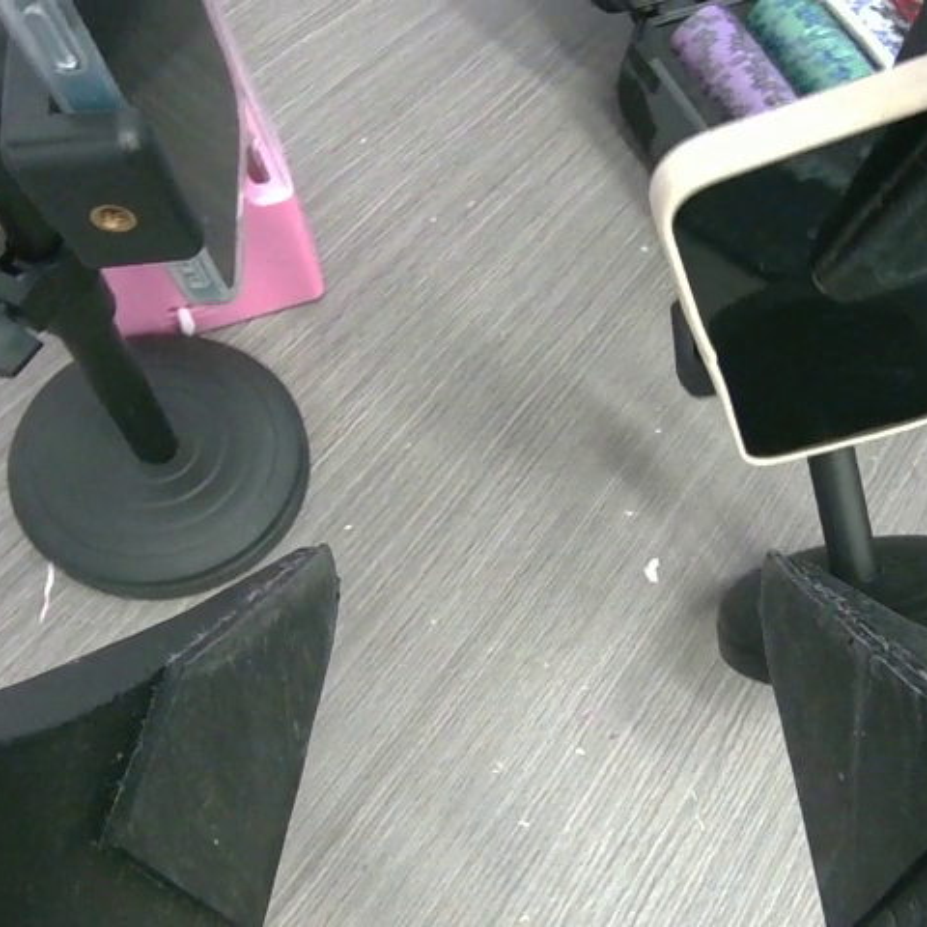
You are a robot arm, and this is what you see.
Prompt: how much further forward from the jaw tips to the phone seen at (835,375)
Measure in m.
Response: 0.093 m

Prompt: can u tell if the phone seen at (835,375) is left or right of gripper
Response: Right

